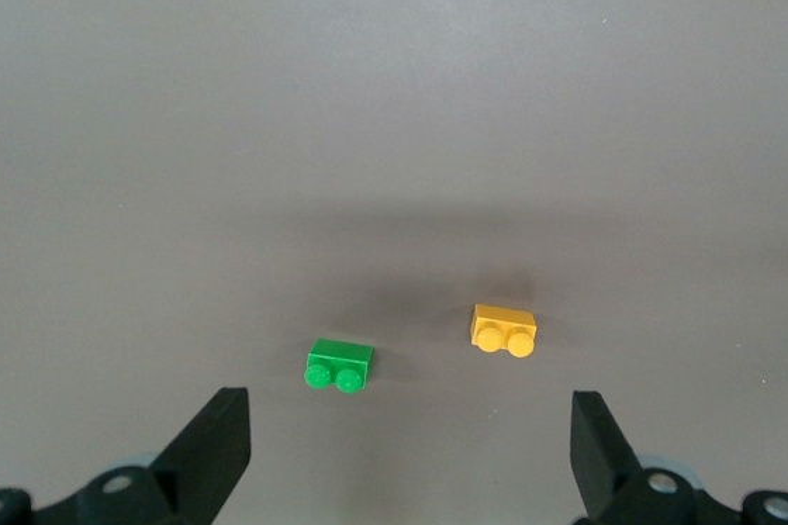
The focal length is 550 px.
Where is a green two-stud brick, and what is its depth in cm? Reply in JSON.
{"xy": [341, 365], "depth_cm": 55.9}
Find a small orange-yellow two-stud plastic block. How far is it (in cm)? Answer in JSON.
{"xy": [497, 327], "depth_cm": 55.7}
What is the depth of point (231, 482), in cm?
17.9
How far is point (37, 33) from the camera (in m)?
0.537
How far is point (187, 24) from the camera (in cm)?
53.6
